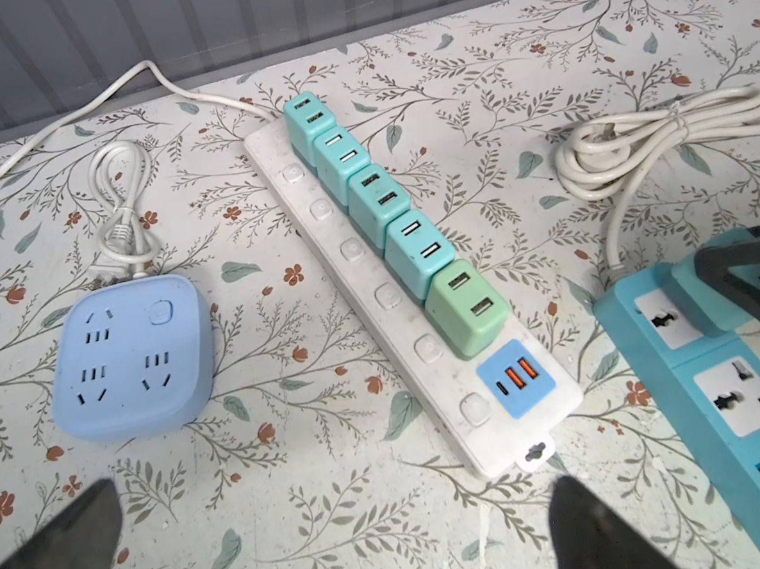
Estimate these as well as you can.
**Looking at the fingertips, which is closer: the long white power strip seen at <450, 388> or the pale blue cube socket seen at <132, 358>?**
The long white power strip

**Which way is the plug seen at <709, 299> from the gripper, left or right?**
Right

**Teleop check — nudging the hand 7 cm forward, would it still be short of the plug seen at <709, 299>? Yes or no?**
Yes

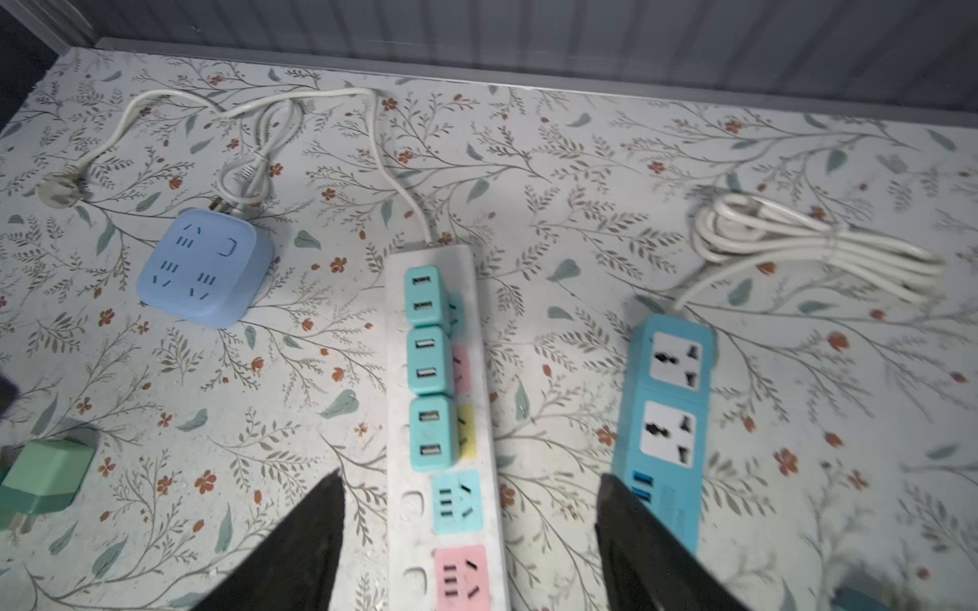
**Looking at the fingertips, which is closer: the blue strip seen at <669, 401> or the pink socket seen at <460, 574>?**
The pink socket

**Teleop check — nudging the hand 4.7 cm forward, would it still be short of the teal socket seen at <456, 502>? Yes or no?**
Yes

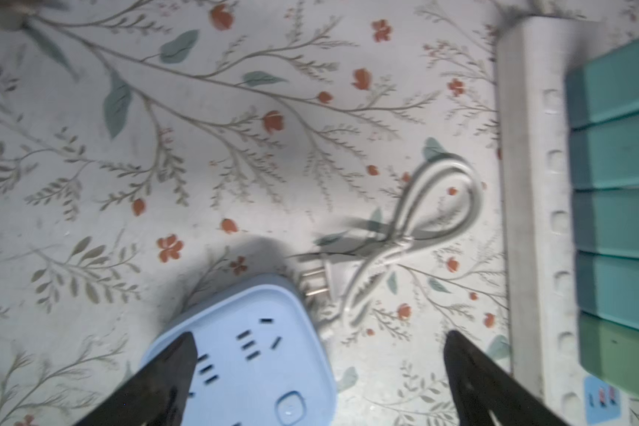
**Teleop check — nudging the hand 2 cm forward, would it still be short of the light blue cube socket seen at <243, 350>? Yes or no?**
Yes

